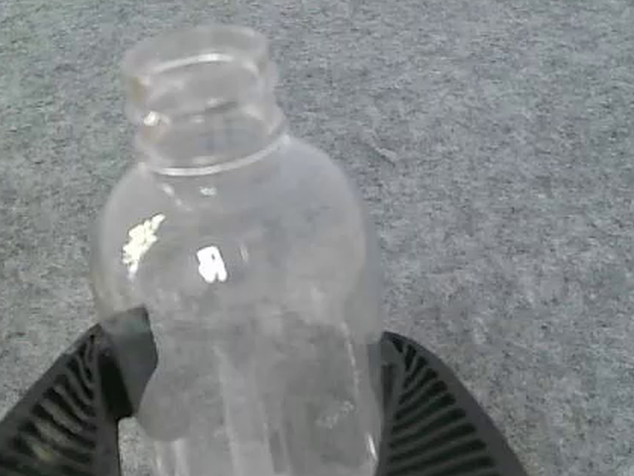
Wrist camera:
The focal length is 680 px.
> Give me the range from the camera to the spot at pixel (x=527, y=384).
27.0 centimetres
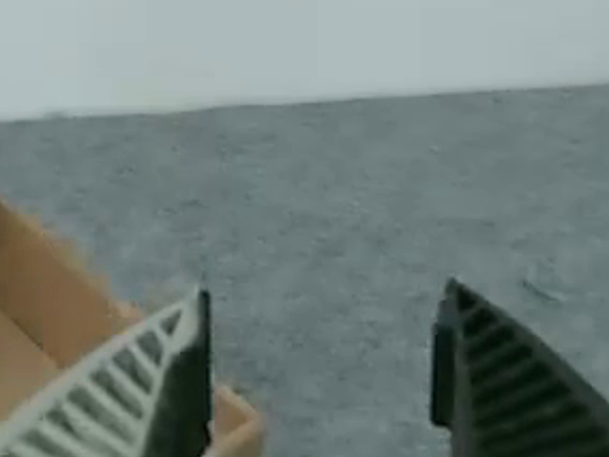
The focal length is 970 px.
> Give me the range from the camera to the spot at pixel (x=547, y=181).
63.0 centimetres
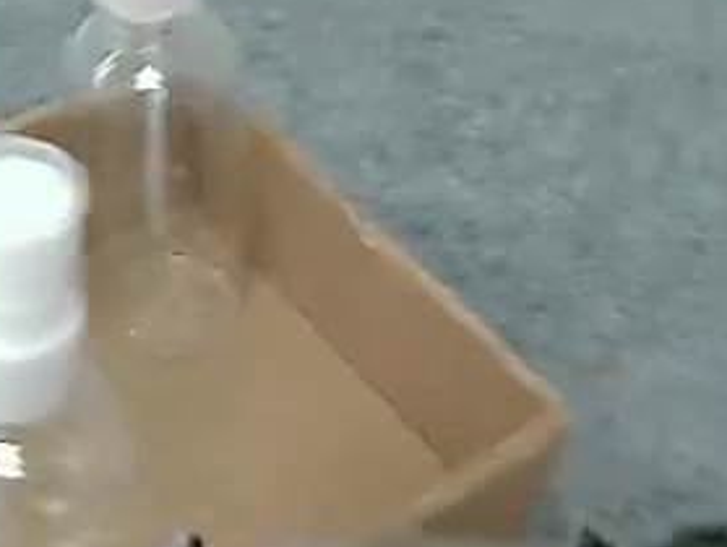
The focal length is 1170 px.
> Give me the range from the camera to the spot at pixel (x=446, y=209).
38.4 centimetres
